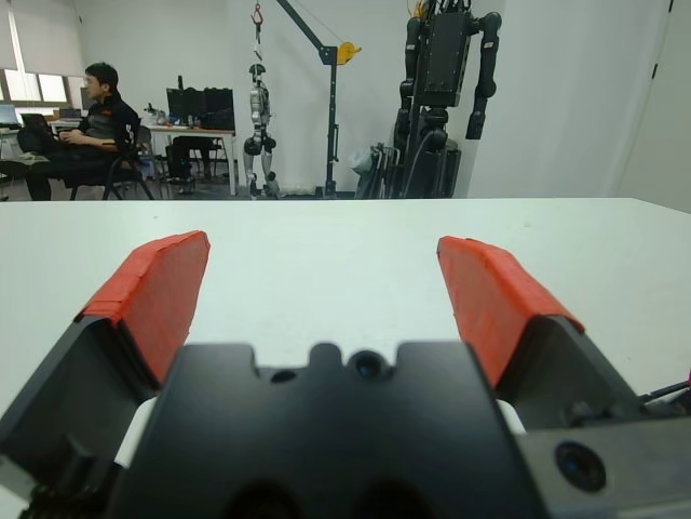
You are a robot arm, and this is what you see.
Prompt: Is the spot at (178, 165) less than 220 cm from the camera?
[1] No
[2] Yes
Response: 1

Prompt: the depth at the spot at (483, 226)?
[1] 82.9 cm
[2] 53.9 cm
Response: 2

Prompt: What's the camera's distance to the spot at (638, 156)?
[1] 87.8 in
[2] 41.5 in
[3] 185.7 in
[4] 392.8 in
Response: 1

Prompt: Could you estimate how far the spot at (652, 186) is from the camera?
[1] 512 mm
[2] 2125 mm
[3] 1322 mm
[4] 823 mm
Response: 2

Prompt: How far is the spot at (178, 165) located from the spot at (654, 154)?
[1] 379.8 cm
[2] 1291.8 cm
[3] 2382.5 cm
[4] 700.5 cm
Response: 1

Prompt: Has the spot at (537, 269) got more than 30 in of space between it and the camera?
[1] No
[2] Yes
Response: 1

